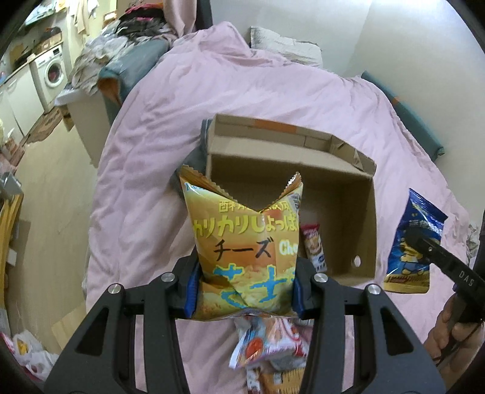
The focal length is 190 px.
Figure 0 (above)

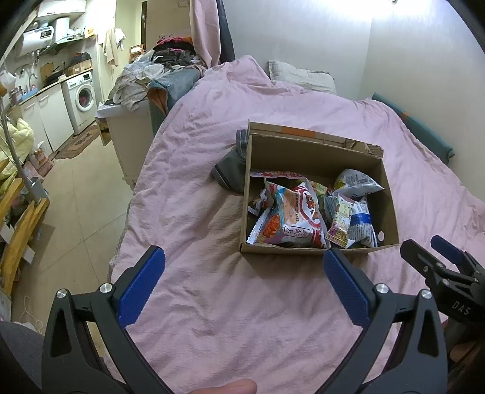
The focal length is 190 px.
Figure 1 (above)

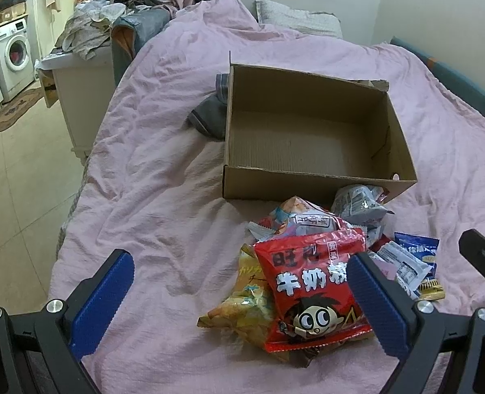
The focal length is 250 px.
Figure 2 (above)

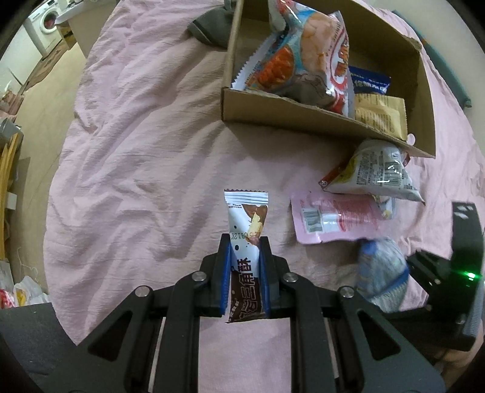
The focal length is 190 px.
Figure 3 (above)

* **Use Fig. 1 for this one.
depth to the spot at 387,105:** 1.015 meters.
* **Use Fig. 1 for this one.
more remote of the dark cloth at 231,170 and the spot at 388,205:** The dark cloth at 231,170.
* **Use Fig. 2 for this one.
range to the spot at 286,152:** 0.411 meters.
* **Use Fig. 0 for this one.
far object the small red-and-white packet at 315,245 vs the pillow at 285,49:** The pillow.
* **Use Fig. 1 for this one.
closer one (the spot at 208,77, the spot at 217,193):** The spot at 217,193.
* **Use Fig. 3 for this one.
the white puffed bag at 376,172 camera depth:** 0.146 meters.
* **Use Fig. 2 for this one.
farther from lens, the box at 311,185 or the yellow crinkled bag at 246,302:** The box.
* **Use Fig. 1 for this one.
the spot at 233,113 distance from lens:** 0.639 meters.
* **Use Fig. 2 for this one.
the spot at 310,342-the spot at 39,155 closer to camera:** The spot at 310,342.
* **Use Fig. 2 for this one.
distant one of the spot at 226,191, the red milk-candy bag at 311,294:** The spot at 226,191.
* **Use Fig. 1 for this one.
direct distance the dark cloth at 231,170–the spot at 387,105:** 1.466 meters.
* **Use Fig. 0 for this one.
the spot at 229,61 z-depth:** 0.709 meters.
